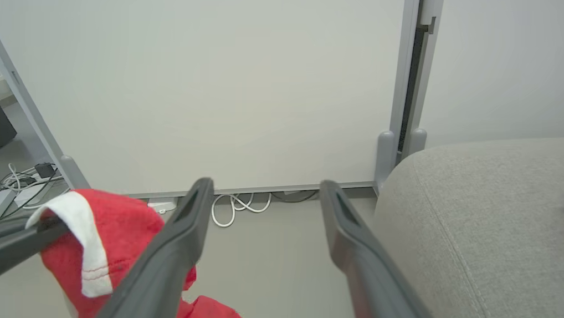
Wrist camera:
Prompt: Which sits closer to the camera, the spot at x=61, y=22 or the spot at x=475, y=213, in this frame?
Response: spot at x=475, y=213

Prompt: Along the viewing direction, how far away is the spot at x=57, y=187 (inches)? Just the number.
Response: 43.4

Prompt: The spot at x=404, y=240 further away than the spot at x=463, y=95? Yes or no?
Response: No

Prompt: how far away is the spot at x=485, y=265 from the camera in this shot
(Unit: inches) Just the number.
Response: 10.1

